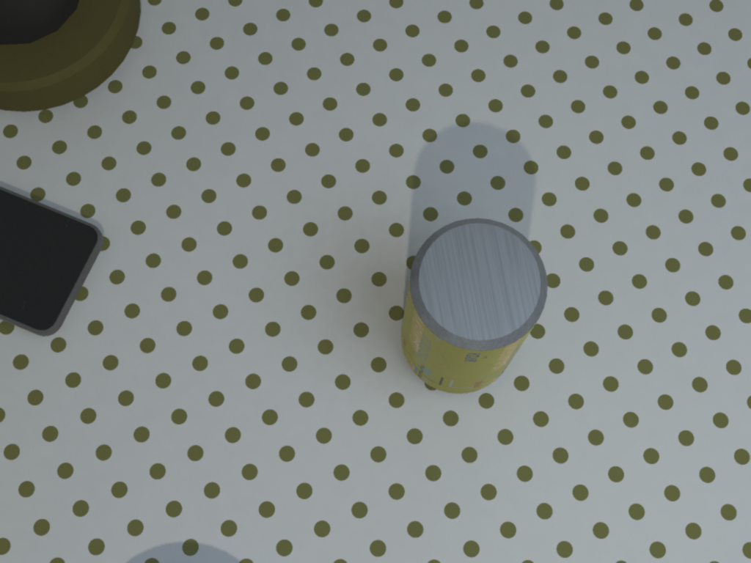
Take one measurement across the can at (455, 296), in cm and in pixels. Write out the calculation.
True size: about 6.3 cm
Endpoints: (411, 267), (523, 341)
Size in the image = sqrt((523 - 411)^2 + (341 - 267)^2) = 134 px
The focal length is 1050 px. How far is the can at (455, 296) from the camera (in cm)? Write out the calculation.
Depth = focal length * true size / size in the image = 1050 * 6.3 / 134 = 49.4 cm
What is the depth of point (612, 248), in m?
0.634
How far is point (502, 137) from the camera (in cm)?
65.3
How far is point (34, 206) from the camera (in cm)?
62.8
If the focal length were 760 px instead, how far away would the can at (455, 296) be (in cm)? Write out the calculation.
Depth = focal length * true size / size in the image = 760 * 6.3 / 134 = 35.7 cm
